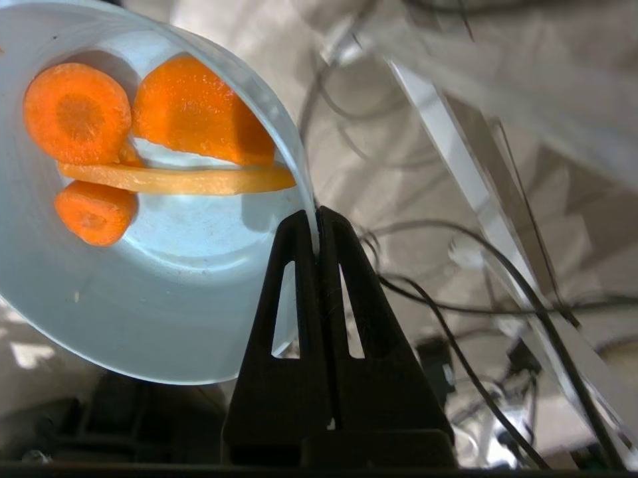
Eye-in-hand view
At what distance from the camera does the surface at column 4, row 340 appear? Reply in plain English.
Answer: The surface at column 4, row 340 is at a depth of 0.631 m.
What distance separates the surface at column 19, row 328 from the camera? Reply in plain English.
Answer: The estimated depth of the surface at column 19, row 328 from the camera is 0.629 m.
Would you say the surface at column 353, row 53 or the surface at column 486, row 340 is farther from the camera? Reply in plain English.
Answer: Between the surface at column 353, row 53 and the surface at column 486, row 340, the more distant from the lens is the surface at column 486, row 340.
Along the viewing direction, how far away is the surface at column 596, row 230? Reply in plain English.
Answer: Along the camera's viewing axis, the surface at column 596, row 230 is 0.710 m out.
Where along the depth axis is the surface at column 484, row 362, counting from the camera? Reply in plain English.
Answer: From the lens, the surface at column 484, row 362 is about 0.787 m away.
Find the distance between the surface at column 579, row 251 and the camera. Reply in plain English.
Answer: From the lens, the surface at column 579, row 251 is about 0.720 m away.
